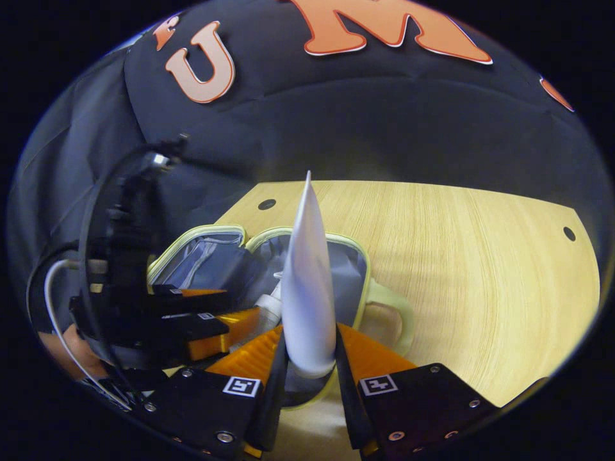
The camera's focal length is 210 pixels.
The counter at (471, 256) or the tube at (308, 282), which one's closer?
=> The tube
Could you figure out which of the spot at pixel (454, 173) and the spot at pixel (405, 320) is farther away?
=> The spot at pixel (454, 173)
the spot at pixel (287, 341) vs the spot at pixel (196, 196), which is further away
=> The spot at pixel (196, 196)
